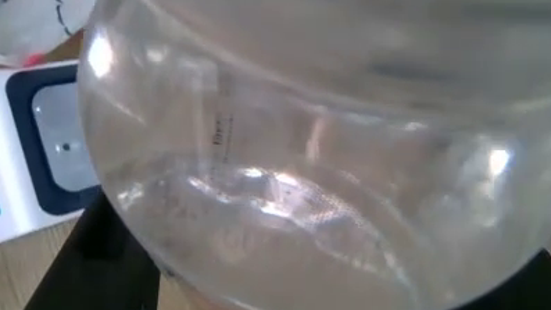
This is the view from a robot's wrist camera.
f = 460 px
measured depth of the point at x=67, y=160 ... 24.2 cm
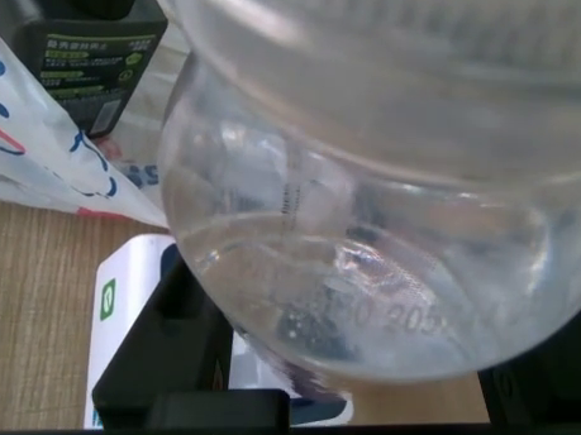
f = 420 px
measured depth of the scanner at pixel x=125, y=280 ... 18.4 cm
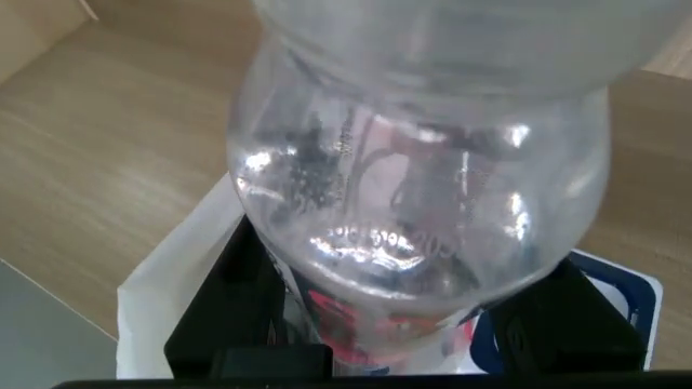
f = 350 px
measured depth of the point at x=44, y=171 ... 38.8 cm
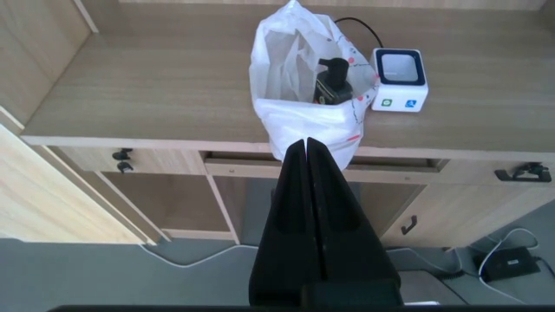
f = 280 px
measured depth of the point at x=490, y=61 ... 67.9 cm
